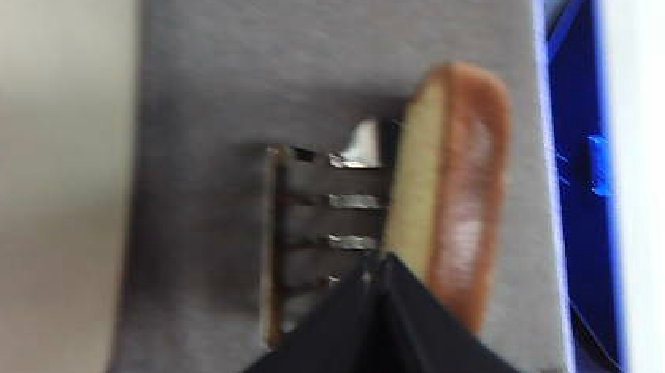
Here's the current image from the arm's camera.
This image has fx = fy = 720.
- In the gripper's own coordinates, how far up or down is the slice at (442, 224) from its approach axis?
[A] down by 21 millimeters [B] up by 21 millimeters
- A
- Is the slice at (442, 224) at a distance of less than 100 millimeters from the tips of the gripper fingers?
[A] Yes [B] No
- A
